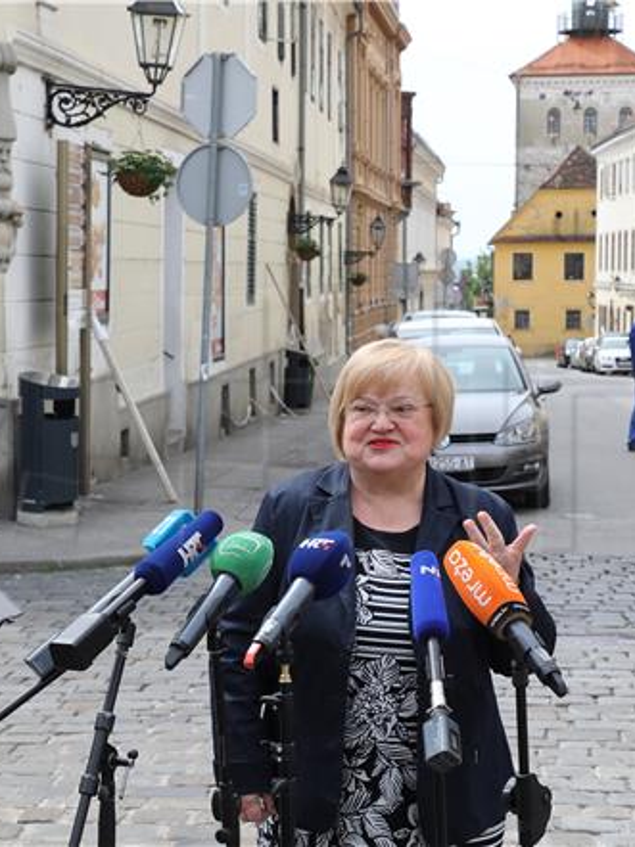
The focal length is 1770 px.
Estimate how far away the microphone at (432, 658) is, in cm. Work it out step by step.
Edge pixels: (424, 551), (444, 773)
Real size parallel to the image plane ≈ 38.9 cm
Size in the image = √((444 − 424)² + (773 − 551)²) = 223 px
Depth = focal length × real size / size in the image = 1770 × 38.9 / 223 = 308.8 cm
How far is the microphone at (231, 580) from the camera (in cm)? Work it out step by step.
Edge pixels: (163, 659), (274, 550)
Real size parallel to the image plane ≈ 27.9 cm
Size in the image = √((274 − 163)² + (659 − 550)²) = 156 px
Depth = focal length × real size / size in the image = 1770 × 27.9 / 156 = 316.6 cm
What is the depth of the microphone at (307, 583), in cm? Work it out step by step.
Edge pixels: (243, 659), (354, 562)
Real size parallel to the image plane ≈ 26.7 cm
Size in the image = √((354 − 243)² + (659 − 562)²) = 147 px
Depth = focal length × real size / size in the image = 1770 × 26.7 / 147 = 321.5 cm
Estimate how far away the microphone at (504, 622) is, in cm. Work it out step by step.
Edge pixels: (448, 549), (568, 691)
Real size parallel to the image plane ≈ 33.1 cm
Size in the image = √((568 − 448)² + (691 − 549)²) = 186 px
Depth = focal length × real size / size in the image = 1770 × 33.1 / 186 = 315.0 cm
